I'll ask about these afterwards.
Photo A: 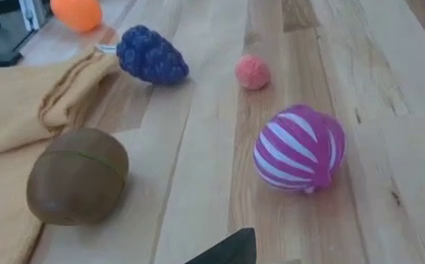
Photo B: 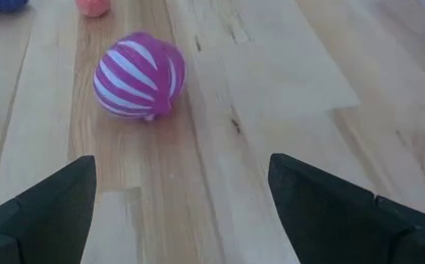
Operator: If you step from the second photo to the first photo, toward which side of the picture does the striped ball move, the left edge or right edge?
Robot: Right edge
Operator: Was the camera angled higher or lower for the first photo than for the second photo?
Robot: Higher
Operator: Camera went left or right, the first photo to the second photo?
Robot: Right
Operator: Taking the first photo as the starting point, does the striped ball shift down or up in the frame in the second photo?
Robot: Up
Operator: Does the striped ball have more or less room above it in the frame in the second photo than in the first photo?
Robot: Less
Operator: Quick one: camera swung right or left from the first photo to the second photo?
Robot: Right
